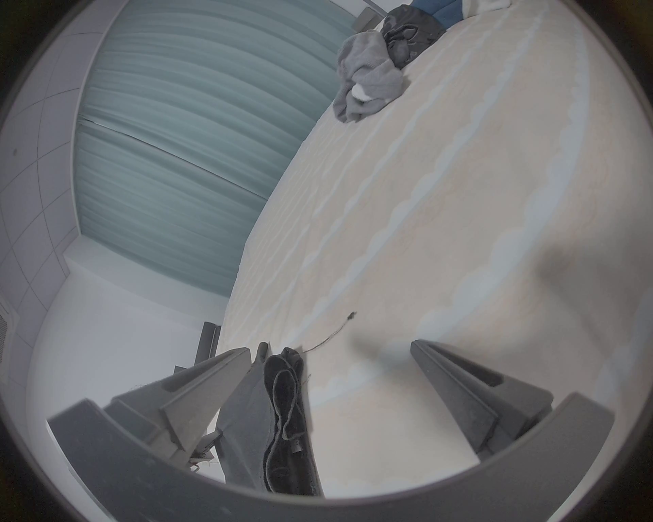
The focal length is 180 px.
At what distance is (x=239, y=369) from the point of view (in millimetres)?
77

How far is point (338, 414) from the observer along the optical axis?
0.10 m

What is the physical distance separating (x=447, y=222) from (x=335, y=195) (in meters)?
0.17

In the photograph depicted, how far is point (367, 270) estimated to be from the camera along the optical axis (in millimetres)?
136

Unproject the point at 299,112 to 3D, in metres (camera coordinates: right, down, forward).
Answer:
(-0.203, -1.123, 1.083)

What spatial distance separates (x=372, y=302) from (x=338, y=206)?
13.8 cm

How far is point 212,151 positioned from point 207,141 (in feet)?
0.28

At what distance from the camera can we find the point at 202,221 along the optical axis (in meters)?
1.53

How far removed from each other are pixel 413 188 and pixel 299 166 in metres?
0.62

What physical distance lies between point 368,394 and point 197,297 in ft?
8.70

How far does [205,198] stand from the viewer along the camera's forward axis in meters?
1.39

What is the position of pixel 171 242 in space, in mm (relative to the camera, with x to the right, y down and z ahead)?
(-1738, -208, 1591)

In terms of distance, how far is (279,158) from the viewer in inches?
51.25

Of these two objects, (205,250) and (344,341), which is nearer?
(344,341)

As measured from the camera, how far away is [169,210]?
1362 mm

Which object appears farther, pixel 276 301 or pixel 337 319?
pixel 276 301

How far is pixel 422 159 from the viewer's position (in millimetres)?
125

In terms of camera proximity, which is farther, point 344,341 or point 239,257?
point 239,257

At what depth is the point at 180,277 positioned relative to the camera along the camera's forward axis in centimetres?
192.6

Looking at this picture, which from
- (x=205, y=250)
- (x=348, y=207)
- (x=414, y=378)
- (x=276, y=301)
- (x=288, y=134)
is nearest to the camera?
(x=414, y=378)

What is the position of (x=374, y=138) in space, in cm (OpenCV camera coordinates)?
(6.6, -16.7, 20.7)

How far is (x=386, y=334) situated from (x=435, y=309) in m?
0.03

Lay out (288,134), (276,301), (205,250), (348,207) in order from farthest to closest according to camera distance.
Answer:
1. (205,250)
2. (288,134)
3. (276,301)
4. (348,207)
